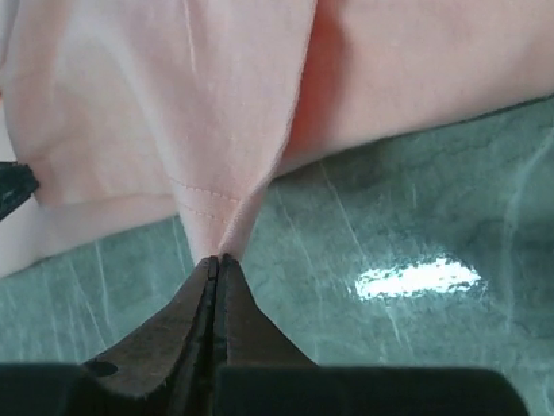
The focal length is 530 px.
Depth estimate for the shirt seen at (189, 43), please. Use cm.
roughly 17.1 cm
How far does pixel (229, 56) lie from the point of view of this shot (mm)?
roughly 162 mm
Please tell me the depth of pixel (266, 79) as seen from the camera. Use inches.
roughly 6.2 in
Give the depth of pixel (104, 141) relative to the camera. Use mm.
roughly 226 mm
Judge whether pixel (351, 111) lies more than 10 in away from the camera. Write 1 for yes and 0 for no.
0
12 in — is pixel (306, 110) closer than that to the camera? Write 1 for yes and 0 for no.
1
